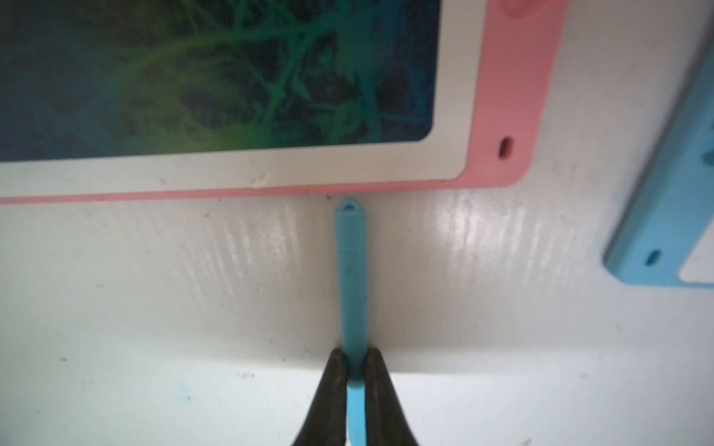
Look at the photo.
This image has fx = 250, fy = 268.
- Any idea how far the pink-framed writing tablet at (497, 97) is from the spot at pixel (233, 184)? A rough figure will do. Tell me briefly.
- They're about 66 millimetres apart.
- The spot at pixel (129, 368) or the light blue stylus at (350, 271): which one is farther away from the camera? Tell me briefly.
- The spot at pixel (129, 368), I'd say.
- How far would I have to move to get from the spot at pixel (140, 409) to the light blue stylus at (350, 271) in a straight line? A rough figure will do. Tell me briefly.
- Close to 122 millimetres.
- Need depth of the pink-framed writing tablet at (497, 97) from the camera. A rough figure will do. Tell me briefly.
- The depth is 55 millimetres.
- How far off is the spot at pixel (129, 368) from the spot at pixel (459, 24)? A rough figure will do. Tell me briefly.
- About 155 millimetres.
